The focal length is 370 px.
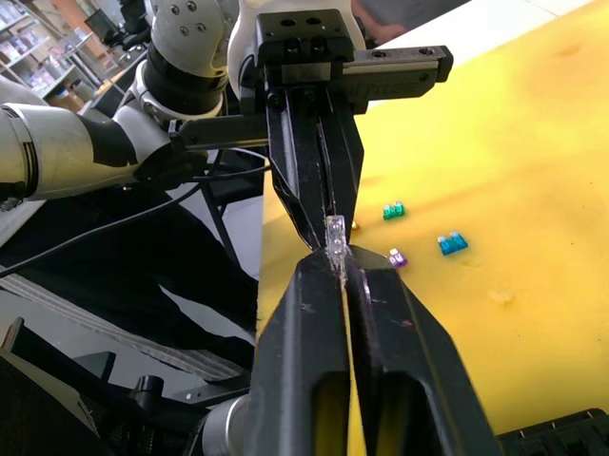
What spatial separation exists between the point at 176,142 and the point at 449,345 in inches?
5.62

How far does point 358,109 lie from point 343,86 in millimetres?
18

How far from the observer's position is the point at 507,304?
231 mm

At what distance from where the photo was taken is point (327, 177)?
12.4 centimetres

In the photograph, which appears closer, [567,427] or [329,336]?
[329,336]

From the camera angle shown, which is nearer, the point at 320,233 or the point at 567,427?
the point at 320,233

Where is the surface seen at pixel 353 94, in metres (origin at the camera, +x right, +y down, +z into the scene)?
(0.021, -0.056, 0.158)

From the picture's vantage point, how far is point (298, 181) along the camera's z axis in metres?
0.120

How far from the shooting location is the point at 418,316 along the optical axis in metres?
0.068

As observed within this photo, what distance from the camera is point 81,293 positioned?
813 mm

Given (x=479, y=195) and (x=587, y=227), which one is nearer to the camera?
(x=587, y=227)

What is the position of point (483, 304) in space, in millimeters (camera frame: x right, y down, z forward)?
(116, 52, 238)

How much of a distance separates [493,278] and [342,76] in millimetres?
178

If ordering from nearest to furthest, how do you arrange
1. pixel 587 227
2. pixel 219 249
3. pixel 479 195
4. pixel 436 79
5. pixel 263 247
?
pixel 436 79, pixel 587 227, pixel 479 195, pixel 263 247, pixel 219 249

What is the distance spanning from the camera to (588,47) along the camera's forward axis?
361 millimetres

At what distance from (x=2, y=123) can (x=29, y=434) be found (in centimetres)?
18.4

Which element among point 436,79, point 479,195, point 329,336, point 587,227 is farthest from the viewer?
point 479,195

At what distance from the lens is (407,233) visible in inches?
12.10

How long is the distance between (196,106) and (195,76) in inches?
1.18

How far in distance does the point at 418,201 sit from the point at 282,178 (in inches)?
8.95

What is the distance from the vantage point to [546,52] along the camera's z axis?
38.4cm

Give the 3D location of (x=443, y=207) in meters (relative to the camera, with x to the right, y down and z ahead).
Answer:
(0.116, -0.015, 0.309)

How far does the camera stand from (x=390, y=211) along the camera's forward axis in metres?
0.326
